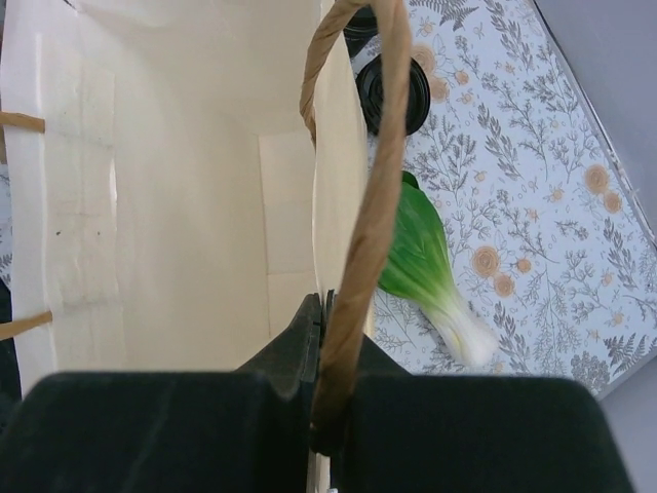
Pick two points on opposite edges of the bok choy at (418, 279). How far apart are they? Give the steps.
True size ≈ 7.3 cm
Endpoints: (390, 293), (450, 264)
Size in the image = sqrt((450 - 390)^2 + (293 - 264)^2) = 67 px
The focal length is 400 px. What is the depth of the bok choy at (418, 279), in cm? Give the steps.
Distance from the camera = focal length * true size / size in the image = 400 * 7.3 / 67 = 43.6 cm
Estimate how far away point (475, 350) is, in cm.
44.8
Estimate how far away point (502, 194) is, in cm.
51.5
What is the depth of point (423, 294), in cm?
43.1
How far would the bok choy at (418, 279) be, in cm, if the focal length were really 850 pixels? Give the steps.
Distance from the camera = focal length * true size / size in the image = 850 * 7.3 / 67 = 92.6 cm
